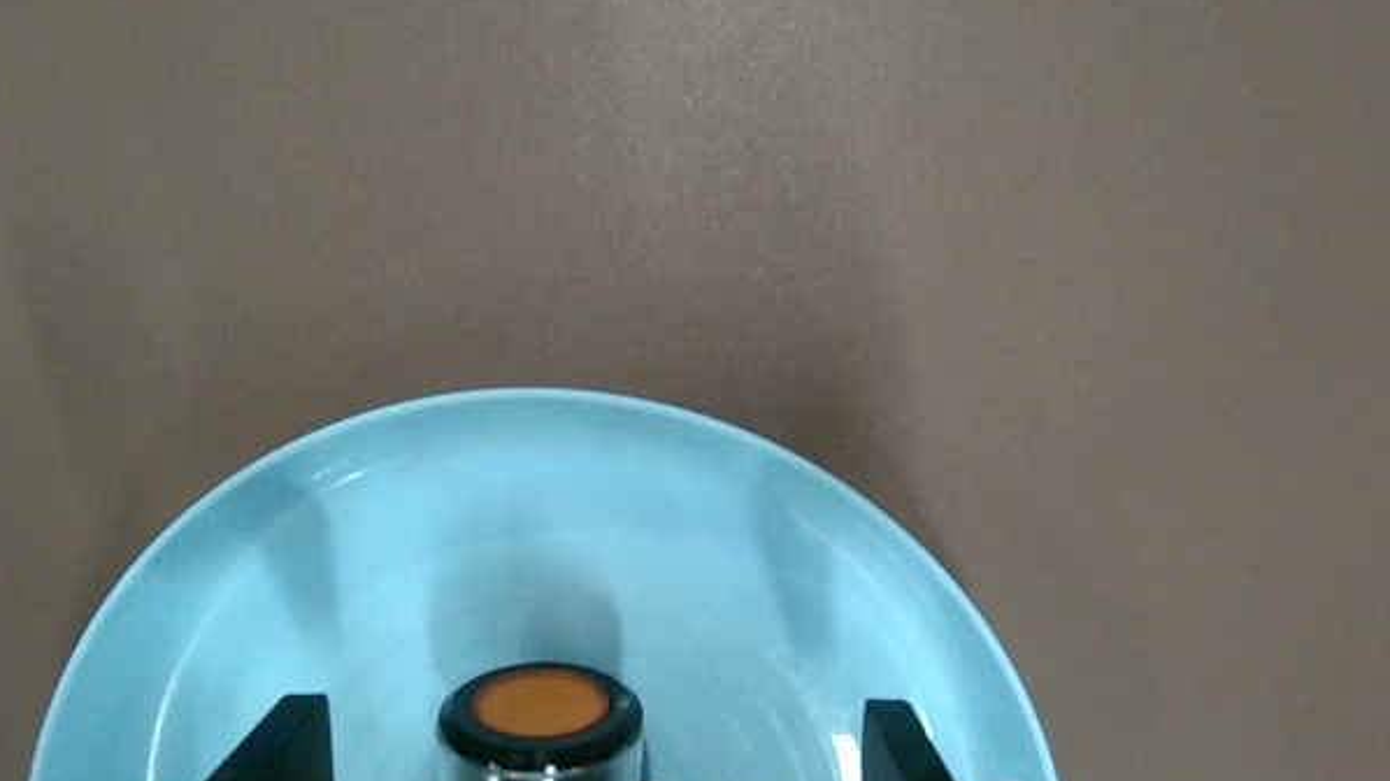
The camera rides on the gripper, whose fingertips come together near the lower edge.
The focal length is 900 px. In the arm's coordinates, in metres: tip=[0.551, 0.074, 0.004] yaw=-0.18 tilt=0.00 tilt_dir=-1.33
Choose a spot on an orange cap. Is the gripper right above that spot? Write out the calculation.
Orange cap: pixel (542, 712)
Where the gripper would land: (597, 748)
Gap right in the picture ~ -0.008 m
Gap up in the picture ~ 0.012 m
Picture right, in the arm's axes = (cos(yaw), sin(yaw)) = (cos(-0.18), sin(-0.18)) = (0.984, -0.179)
Picture up, in the arm's axes = (-sin(yaw), cos(yaw)) = (0.179, 0.984)
Move = gap right * picture right + gap up * picture up = -0.008 * (0.984, -0.179) + 0.012 * (0.179, 0.984) = (-0.006, 0.013) m
New position = tip + move = (0.551, 0.074) + (-0.006, 0.013) = (0.545, 0.087) m
Distance to move = sqrt((-0.006)**2 + 0.013**2) = 0.014 m
Lined up (within 0.02 m)? 0.014 < 0.02, so yes
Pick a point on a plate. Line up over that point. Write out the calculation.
Plate: pixel (603, 503)
Where the gripper would land: (597, 748)
Gap right in the picture ~ 0.001 m
Gap up in the picture ~ 0.044 m
Picture right, in the arm's axes = (cos(yaw), sin(yaw)) = (cos(-0.18), sin(-0.18)) = (0.984, -0.179)
Picture up, in the arm's axes = (-sin(yaw), cos(yaw)) = (0.179, 0.984)
Move = gap right * picture right + gap up * picture up = 0.001 * (0.984, -0.179) + 0.044 * (0.179, 0.984) = (0.009, 0.043) m
New position = tip + move = (0.551, 0.074) + (0.009, 0.043) = (0.560, 0.117) m
Distance to move = sqrt(0.009**2 + 0.043**2) = 0.044 m
Lined up to begin with (within 0.02 m)? 0.044 >= 0.02, so no
